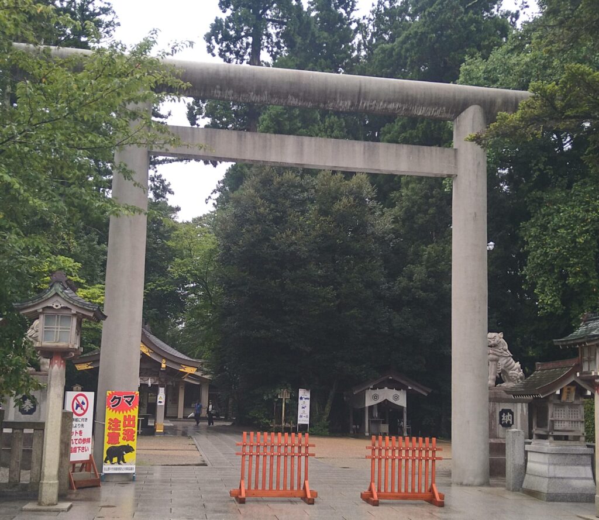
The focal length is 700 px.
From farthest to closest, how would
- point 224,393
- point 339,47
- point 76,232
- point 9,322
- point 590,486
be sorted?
point 339,47 → point 224,393 → point 76,232 → point 590,486 → point 9,322

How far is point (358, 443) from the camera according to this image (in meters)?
28.8

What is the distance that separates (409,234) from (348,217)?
371 cm

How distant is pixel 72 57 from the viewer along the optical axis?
11.0 m

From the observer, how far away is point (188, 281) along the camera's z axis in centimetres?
4269

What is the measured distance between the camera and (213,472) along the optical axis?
15664 mm

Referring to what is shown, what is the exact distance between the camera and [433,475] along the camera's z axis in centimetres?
1221

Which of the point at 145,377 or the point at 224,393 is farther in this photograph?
the point at 224,393

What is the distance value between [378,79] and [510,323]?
66.5 feet

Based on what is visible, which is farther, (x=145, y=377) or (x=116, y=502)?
(x=145, y=377)

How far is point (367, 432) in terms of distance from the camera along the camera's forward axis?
33781 millimetres

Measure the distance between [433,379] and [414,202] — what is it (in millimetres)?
9085

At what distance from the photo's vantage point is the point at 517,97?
15.2 m

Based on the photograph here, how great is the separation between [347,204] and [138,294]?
74.0 ft

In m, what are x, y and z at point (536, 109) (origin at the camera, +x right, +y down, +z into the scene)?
(4.04, -2.56, 11.88)

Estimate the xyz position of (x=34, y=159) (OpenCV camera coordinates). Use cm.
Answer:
(-371, -141, 976)

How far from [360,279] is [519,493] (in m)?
20.7

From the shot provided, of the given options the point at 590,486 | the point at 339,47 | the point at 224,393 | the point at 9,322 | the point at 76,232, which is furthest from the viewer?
the point at 339,47

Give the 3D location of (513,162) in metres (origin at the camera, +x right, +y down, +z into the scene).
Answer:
(9.04, -4.10, 29.45)

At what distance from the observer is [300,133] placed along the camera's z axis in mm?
40969

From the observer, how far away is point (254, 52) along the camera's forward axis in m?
49.1

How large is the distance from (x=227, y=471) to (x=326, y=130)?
92.7 feet
